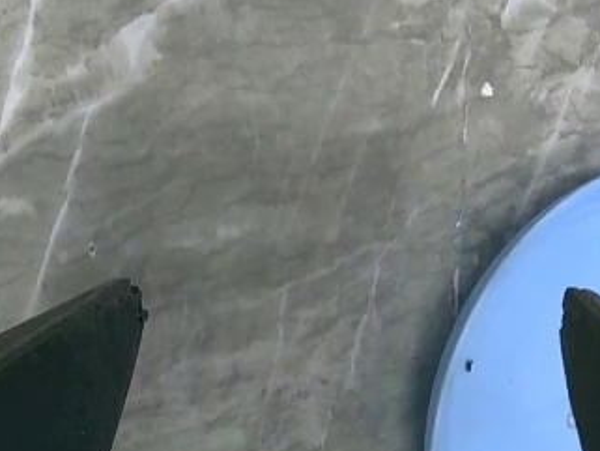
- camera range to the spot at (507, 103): 0.261 m.
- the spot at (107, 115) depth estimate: 0.212 m.
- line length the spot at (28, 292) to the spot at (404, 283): 0.120 m.
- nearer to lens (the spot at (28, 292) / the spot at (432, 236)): The spot at (28, 292).
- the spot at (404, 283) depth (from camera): 0.256 m.
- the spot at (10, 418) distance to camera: 0.102 m.
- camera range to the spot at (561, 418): 0.288 m.
